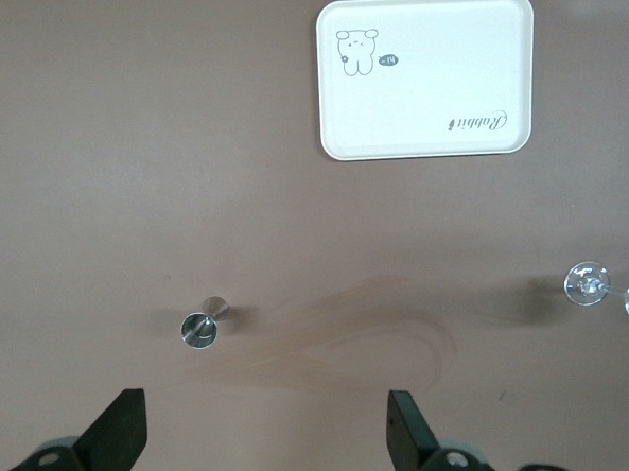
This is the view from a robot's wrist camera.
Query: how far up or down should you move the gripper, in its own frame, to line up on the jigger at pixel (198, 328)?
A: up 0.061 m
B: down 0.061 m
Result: B: down 0.061 m
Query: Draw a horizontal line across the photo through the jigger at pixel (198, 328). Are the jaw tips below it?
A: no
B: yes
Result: B: yes
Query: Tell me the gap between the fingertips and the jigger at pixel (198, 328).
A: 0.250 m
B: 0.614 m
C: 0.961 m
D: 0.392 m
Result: D: 0.392 m
